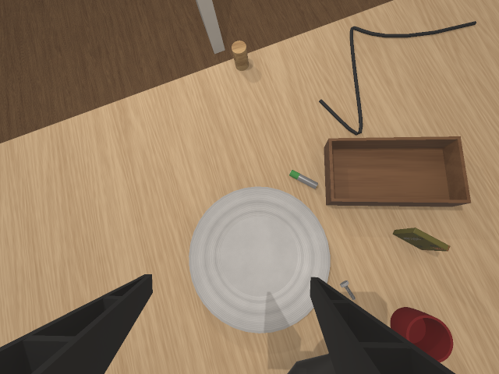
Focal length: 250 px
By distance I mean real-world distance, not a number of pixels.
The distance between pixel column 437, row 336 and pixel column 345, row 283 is 4.6 inches.
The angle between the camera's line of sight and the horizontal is 76 degrees.
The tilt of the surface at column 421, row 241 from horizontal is 89 degrees.
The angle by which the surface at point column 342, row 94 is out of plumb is 90 degrees.
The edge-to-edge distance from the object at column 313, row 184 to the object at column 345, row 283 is 5.3 inches.
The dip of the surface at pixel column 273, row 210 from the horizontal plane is 22 degrees.
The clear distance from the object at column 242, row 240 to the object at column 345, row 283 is 0.9 inches.
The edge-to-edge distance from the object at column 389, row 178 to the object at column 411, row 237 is 1.3 inches.
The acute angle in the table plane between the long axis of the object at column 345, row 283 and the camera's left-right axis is 60 degrees.
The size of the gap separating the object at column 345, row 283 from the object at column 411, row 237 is 3.6 inches.
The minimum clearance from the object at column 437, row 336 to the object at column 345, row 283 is 2.0 inches.
